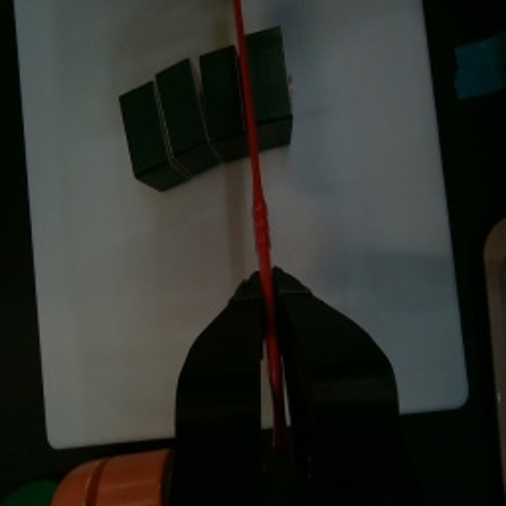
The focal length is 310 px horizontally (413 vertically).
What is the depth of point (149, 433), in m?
0.198
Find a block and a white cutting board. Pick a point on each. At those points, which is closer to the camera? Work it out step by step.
Block: pixel (153, 167), depth ≈ 15.6 cm
White cutting board: pixel (129, 275), depth ≈ 19.9 cm
Compare the depths: 15.6 < 19.9
Closer: block
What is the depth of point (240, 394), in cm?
7.1
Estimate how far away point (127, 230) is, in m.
0.198
